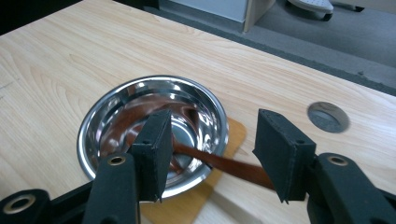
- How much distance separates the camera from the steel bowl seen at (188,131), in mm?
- 225 mm
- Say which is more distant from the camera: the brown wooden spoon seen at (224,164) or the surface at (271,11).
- the surface at (271,11)
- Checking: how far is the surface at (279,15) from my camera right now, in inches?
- 63.3 in
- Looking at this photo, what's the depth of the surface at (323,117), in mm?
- 259 mm
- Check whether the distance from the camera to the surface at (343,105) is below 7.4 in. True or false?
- false
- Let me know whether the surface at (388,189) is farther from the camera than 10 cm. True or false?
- true
